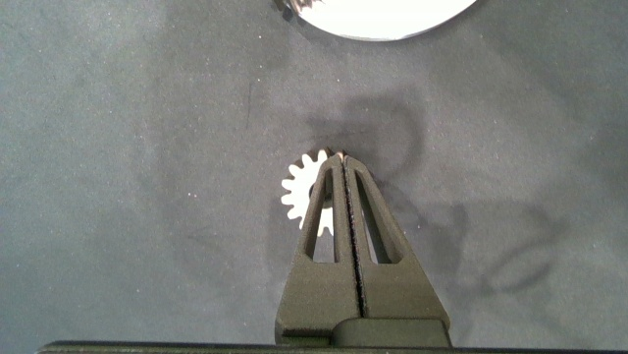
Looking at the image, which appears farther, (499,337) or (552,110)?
(499,337)

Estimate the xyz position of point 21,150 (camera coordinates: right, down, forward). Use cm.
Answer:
(-17.3, -1.5, 18.7)

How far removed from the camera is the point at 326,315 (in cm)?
6.7

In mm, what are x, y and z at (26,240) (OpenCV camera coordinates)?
(-180, 40, 198)

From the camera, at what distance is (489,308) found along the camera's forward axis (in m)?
0.182

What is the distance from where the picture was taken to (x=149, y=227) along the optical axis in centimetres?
18.9

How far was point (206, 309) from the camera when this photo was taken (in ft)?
0.645

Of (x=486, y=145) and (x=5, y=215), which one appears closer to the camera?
(x=486, y=145)

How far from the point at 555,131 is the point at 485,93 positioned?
4.1 cm

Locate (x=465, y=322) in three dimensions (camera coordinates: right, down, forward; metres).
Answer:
(0.088, 0.085, 0.184)

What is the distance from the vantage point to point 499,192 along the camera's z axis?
0.557 feet

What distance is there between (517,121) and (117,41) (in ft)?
0.709

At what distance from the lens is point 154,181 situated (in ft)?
0.603

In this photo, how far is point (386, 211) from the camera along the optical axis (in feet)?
0.322

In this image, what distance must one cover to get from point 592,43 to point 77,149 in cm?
27.9

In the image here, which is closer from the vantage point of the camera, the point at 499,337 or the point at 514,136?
the point at 514,136

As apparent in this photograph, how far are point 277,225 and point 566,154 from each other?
0.158 m

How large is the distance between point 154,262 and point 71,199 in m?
0.062

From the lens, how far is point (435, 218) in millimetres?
175

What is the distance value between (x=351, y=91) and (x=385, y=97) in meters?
0.018

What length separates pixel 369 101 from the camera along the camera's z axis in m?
0.167
